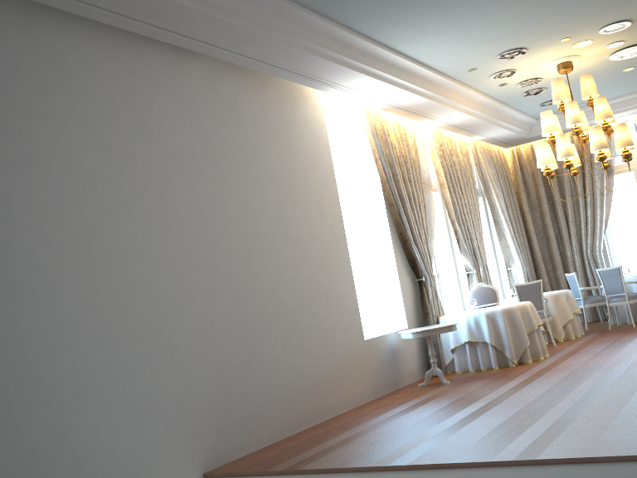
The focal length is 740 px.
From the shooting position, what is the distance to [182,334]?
22.4 feet

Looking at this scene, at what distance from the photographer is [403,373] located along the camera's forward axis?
413 inches

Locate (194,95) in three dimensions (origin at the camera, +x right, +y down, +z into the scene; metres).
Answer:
(-1.30, -1.51, 7.66)

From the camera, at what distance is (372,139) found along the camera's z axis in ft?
35.7

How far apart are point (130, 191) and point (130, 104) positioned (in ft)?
2.79

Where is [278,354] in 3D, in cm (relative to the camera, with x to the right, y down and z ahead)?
(-44, 125, 804)

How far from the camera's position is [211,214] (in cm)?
752

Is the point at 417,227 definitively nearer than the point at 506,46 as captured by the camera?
No

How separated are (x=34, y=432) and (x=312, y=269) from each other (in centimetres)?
424

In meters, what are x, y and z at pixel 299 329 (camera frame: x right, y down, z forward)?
(-0.21, 1.04, 8.48)

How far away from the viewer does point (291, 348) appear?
8.27 metres

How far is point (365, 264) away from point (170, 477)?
551 cm

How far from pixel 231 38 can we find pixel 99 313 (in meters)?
3.03

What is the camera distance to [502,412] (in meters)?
7.17

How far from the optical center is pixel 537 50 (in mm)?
10328

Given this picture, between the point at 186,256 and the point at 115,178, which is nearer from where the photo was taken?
the point at 115,178

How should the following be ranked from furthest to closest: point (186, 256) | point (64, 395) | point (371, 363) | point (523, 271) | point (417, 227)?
point (523, 271)
point (417, 227)
point (371, 363)
point (186, 256)
point (64, 395)

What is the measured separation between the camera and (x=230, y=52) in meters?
7.66

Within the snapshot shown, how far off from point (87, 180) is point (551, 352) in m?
7.94

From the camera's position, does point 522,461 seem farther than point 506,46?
No

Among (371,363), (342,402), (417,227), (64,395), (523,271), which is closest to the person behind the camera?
(64,395)

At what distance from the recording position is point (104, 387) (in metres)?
5.96

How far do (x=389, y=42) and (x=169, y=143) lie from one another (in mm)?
3287
